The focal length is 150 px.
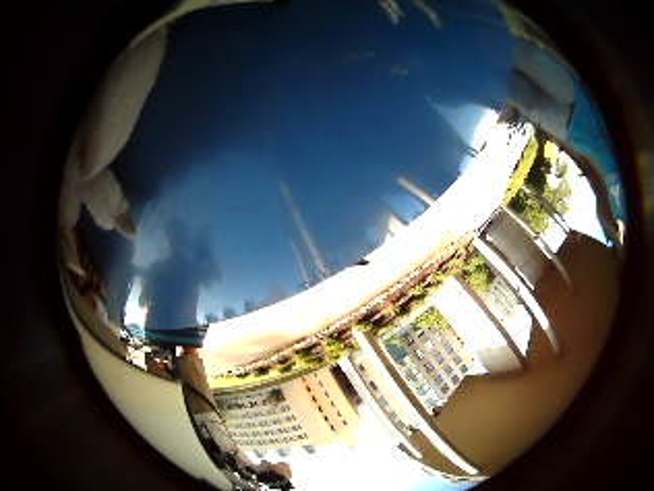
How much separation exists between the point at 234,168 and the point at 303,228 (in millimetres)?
73

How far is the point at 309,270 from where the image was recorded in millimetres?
188

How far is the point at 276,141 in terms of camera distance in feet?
0.24

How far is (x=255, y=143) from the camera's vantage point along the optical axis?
7.0 centimetres

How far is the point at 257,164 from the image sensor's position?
0.08 metres

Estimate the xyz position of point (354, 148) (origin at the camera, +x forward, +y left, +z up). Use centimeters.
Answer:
(9.6, -1.9, 6.8)

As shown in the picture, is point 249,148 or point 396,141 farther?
point 396,141

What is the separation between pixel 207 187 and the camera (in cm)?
7.4

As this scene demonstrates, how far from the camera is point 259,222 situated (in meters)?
0.11

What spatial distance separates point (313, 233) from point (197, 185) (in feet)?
0.32

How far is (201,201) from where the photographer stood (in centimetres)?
7.8

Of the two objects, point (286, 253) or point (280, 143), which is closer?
point (280, 143)

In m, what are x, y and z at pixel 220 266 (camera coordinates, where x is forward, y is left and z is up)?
(0.121, 0.092, -0.019)

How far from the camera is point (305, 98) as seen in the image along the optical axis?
0.202ft

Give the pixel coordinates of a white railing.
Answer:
(512, 278)

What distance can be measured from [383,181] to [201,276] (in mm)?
189

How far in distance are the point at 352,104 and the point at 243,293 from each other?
20.0 centimetres

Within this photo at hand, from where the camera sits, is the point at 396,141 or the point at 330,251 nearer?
the point at 396,141
